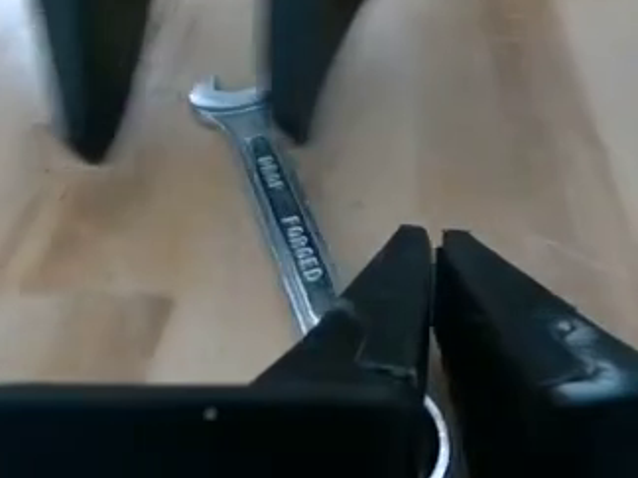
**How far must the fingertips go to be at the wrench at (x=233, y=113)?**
93 mm

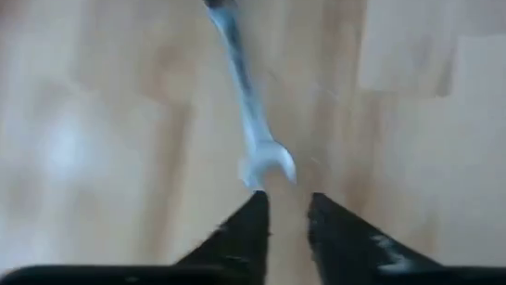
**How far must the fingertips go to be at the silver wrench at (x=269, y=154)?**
56 mm

